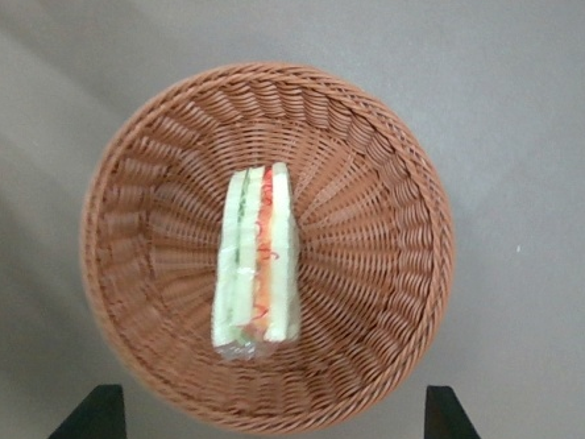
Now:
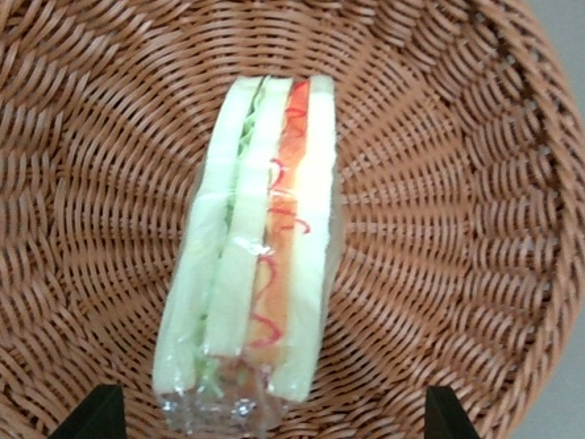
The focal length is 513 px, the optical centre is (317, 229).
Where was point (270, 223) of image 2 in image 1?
[258, 257]
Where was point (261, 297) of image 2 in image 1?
[257, 296]
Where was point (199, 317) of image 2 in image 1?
[228, 310]
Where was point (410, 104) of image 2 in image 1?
[339, 161]
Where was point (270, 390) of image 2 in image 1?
[265, 337]
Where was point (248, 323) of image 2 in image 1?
[252, 309]
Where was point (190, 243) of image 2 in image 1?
[220, 275]
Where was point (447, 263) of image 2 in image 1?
[383, 250]
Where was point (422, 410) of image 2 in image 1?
[383, 341]
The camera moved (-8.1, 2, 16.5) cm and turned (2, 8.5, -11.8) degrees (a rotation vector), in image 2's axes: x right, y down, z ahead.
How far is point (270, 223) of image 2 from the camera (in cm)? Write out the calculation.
In image 1: (258, 257)
Lens distortion: small
Corrected for the turn = (258, 257) rotated by (-2, -8.5, 11.8) degrees = (173, 255)
Parallax in x = 173 - 270 = -97 px
Pixels from centre = 173 - 317 = -144 px
Depth = (focal length * move right - pixels from centre * move ahead) / parallax = (513 * (-8.1) - (-144) * 16.5) / (-97) = (-4155.3 - (-2376)) / (-97) = -1779.3 / (-97) = 18.3 cm
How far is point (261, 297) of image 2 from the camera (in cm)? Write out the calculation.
In image 1: (257, 296)
Lens distortion: small
Corrected for the turn = (257, 296) rotated by (-2, -8.5, 11.8) degrees = (163, 294)
Parallax in x = 163 - 261 = -98 px
Pixels from centre = 163 - 317 = -154 px
Depth = (focal length * move right - pixels from centre * move ahead) / parallax = (513 * (-8.1) - (-154) * 16.5) / (-98) = (-4155.3 - (-2541)) / (-98) = -1614.3 / (-98) = 16.5 cm
